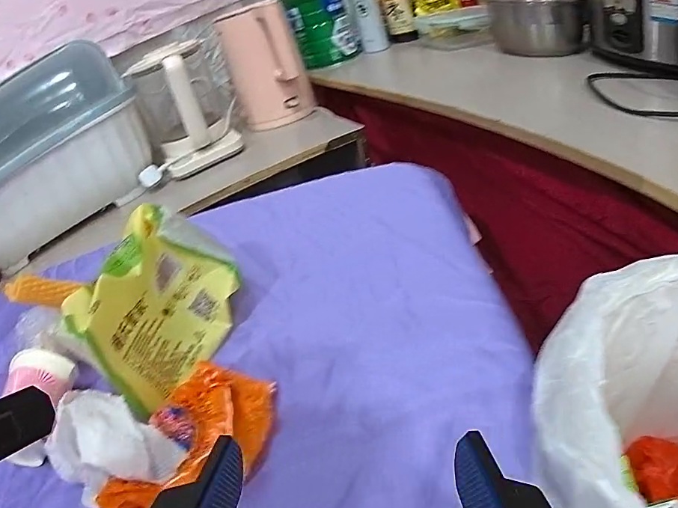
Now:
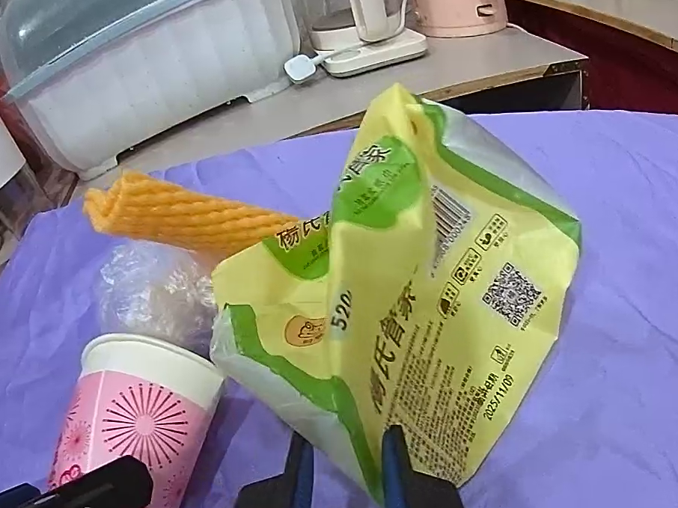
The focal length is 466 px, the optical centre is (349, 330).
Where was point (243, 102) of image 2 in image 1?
[113, 207]
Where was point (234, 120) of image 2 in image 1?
[107, 221]
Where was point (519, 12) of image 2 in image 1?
[326, 95]
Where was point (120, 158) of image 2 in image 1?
[30, 257]
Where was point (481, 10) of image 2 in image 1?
[288, 103]
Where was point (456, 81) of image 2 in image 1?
[255, 170]
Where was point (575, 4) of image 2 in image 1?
[359, 81]
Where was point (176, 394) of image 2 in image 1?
[51, 374]
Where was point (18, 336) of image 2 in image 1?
out of view
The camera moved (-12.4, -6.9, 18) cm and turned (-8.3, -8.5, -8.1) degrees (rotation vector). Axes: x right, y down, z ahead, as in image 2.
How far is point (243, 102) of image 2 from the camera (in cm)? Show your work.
Match in image 1: (113, 207)
Lens distortion: too large to triangulate
Depth ≈ 56.1 cm
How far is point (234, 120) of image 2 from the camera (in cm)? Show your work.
Match in image 1: (107, 221)
Lens distortion: too large to triangulate
Depth ≈ 52.3 cm
